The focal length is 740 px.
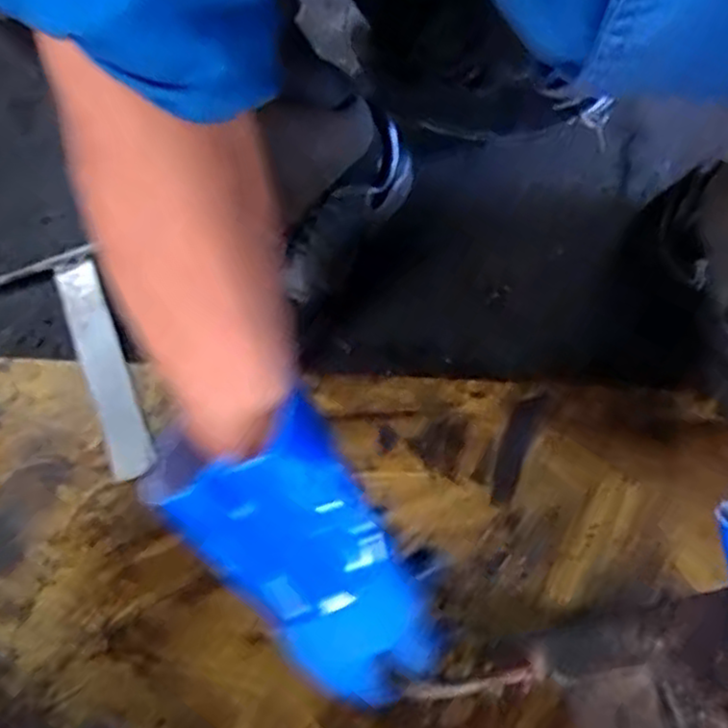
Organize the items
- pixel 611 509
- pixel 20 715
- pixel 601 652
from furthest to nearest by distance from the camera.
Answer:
pixel 611 509 → pixel 20 715 → pixel 601 652

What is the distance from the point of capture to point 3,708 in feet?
1.86

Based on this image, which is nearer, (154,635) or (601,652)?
(601,652)

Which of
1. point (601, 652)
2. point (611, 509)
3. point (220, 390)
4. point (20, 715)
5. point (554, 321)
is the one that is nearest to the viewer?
point (220, 390)

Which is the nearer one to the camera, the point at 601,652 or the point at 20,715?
the point at 601,652

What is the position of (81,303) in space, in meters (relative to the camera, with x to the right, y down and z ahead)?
(-0.268, -0.058, 0.696)

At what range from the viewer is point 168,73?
275 mm

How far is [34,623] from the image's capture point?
0.59 meters

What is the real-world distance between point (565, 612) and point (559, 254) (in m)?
0.34

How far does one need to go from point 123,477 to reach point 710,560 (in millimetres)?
493

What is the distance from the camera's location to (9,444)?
64.5cm

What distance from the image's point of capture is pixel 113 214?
0.31 m

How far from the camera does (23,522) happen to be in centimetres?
61.7

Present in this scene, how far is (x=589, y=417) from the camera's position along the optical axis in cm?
67.2

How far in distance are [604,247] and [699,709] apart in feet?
1.51

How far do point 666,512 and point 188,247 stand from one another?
1.621 ft

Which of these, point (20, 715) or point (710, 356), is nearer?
point (20, 715)

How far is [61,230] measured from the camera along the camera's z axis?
0.73m

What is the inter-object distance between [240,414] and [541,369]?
1.323 feet

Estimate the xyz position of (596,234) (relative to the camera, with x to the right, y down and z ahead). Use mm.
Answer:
(231, -129, 744)

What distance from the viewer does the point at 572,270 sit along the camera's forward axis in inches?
28.82

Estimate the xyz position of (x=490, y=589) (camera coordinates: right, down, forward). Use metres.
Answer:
(0.102, 0.182, 0.607)

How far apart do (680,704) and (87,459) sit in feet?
1.60
